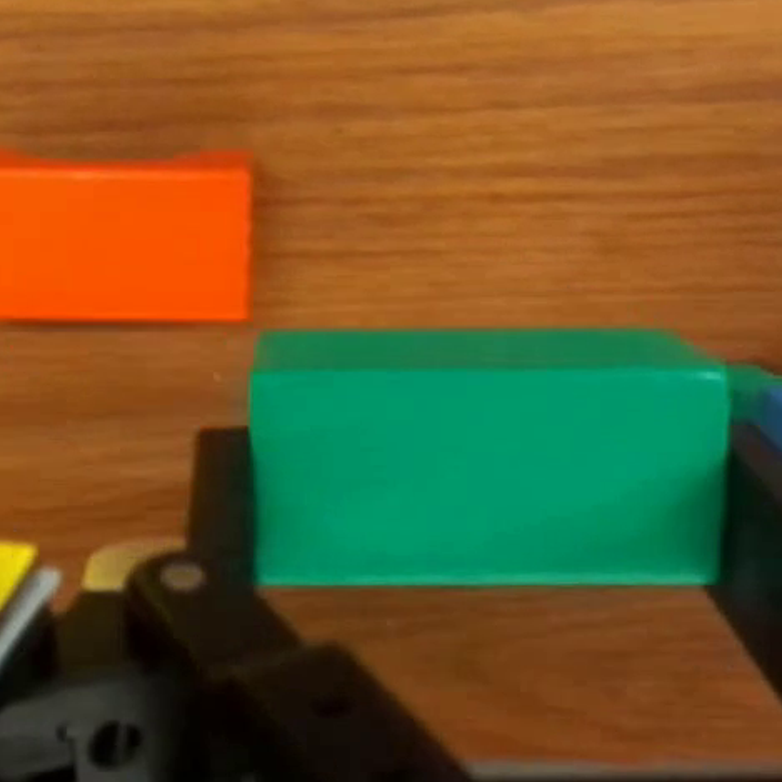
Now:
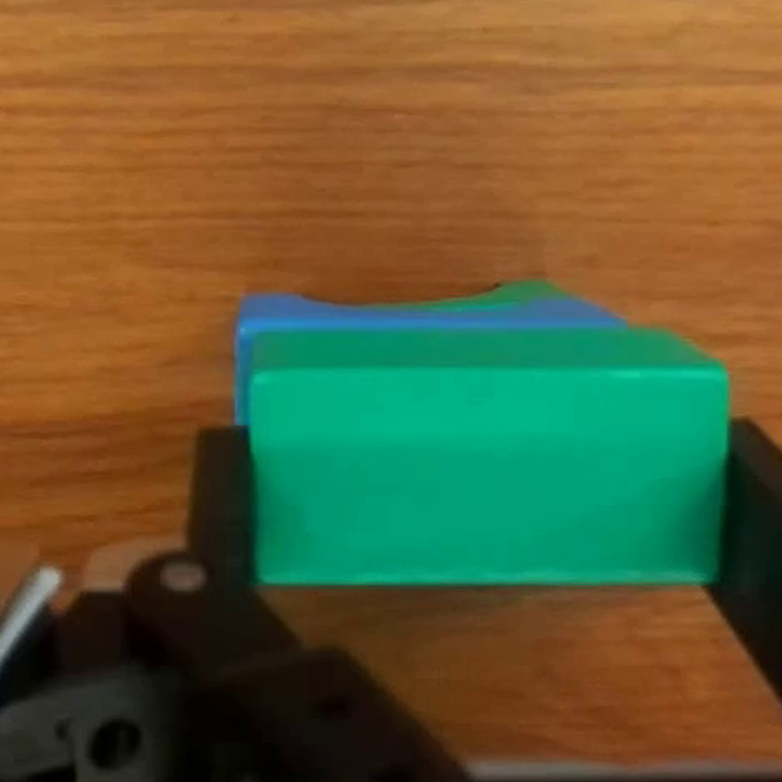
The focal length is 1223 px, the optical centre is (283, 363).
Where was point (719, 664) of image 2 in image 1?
out of view
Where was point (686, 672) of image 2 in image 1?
out of view
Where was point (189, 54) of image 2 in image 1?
[672, 144]
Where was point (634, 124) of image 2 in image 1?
out of view
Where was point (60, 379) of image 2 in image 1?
hidden
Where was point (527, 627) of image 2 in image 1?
out of view
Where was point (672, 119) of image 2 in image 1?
out of view
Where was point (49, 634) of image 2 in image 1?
on the gripper
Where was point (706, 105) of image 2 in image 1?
out of view
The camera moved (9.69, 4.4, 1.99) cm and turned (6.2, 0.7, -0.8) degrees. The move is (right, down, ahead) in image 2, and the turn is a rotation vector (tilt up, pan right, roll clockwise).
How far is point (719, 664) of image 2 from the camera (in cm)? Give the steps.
Same point in image 1: out of view, so can't triangulate
Estimated depth ≈ 26.2 cm
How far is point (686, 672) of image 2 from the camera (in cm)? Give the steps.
Same point in image 1: out of view, so can't triangulate
Estimated depth ≈ 26.3 cm
